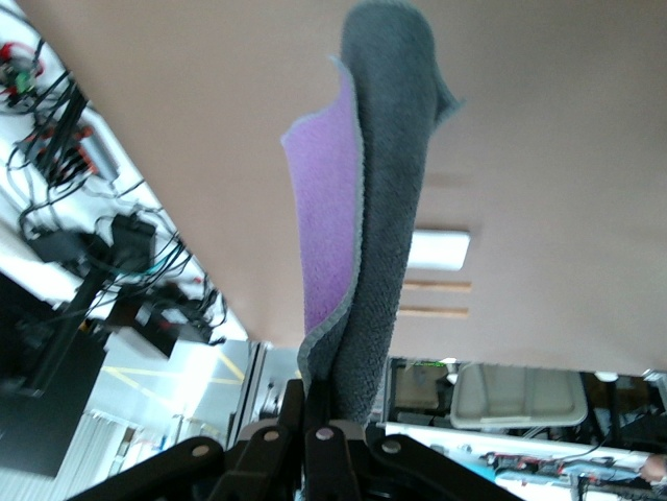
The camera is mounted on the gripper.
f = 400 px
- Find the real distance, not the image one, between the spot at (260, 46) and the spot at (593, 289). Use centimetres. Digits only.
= 70.8
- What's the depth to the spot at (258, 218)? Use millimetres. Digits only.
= 731
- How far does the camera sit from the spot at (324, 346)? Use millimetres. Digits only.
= 152
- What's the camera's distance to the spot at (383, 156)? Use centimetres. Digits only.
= 15.6
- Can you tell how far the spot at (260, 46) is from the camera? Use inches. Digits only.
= 18.6
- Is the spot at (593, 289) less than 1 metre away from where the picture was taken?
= Yes.
